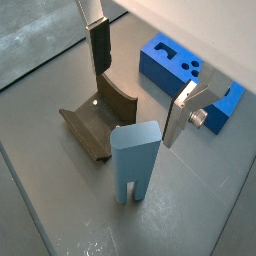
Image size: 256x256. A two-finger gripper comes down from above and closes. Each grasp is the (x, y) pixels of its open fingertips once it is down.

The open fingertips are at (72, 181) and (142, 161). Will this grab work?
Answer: No

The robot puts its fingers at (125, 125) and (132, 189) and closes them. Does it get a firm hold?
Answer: Yes

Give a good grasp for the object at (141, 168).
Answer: [[100, 161], [163, 139]]

